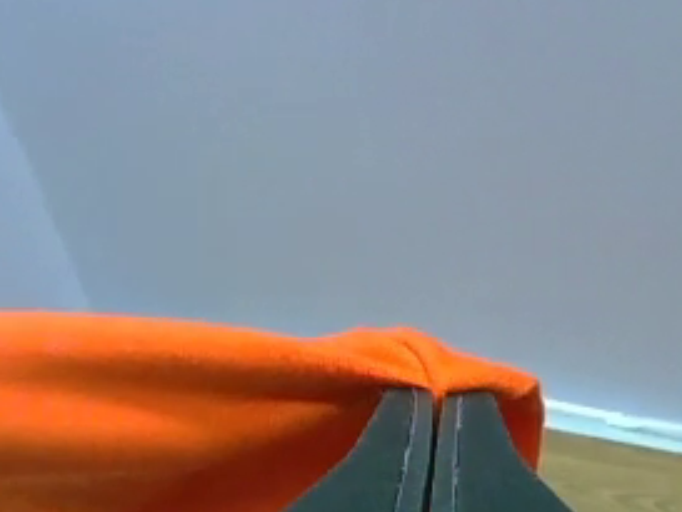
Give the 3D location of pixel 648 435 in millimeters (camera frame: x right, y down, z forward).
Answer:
(276, 163, 855)

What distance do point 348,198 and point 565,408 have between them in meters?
0.28

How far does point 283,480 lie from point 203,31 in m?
0.76

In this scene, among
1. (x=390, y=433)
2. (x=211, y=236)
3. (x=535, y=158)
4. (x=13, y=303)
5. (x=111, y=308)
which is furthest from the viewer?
(x=111, y=308)

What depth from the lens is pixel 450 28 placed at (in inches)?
29.78

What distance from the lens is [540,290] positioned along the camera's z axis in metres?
0.86

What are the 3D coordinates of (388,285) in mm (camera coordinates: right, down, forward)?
(47, 29, 947)

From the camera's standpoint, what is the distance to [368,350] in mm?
149

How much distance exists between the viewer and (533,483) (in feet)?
0.32

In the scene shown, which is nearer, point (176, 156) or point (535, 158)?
point (535, 158)

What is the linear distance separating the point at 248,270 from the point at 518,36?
41.9 cm

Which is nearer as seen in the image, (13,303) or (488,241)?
(488,241)

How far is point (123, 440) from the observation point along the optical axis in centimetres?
17.3

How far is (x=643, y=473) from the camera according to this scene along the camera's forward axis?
32.13 inches

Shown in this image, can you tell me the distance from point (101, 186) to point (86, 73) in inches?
5.25

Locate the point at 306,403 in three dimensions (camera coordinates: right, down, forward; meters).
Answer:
(-0.005, 0.024, 0.162)

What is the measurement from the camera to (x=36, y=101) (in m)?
1.04

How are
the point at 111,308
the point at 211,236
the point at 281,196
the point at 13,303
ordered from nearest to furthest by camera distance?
the point at 281,196, the point at 211,236, the point at 13,303, the point at 111,308

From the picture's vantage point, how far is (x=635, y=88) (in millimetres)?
706

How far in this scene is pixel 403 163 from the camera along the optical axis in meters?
0.86

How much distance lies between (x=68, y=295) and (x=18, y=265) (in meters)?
0.08

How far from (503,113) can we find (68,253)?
58.9 cm

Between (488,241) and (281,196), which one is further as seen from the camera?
(281,196)
